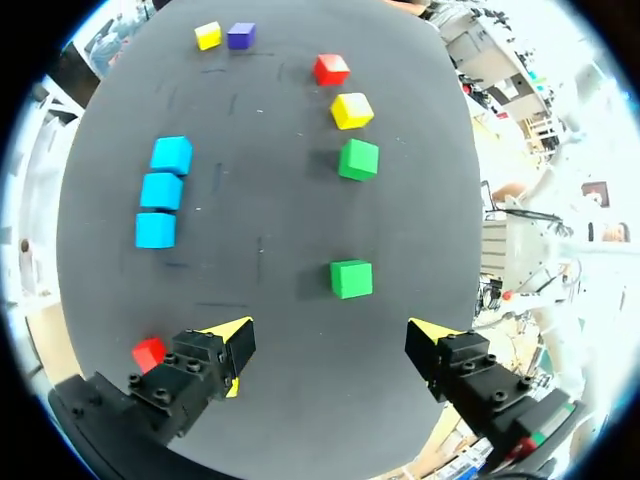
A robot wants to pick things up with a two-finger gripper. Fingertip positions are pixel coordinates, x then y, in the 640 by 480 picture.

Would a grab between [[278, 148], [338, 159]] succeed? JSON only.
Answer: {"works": false, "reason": "finger_hits_object"}

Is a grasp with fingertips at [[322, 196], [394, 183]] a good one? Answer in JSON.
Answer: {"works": false, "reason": "slips"}

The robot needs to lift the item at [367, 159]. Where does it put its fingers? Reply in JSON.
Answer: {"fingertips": [[315, 169], [387, 160]]}

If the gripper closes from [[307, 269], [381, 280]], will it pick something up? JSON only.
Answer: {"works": true}

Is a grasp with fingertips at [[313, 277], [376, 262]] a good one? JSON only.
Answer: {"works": true}

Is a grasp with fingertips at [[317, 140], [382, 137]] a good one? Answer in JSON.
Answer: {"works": false, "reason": "slips"}

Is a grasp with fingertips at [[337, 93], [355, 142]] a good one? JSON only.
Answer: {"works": true}

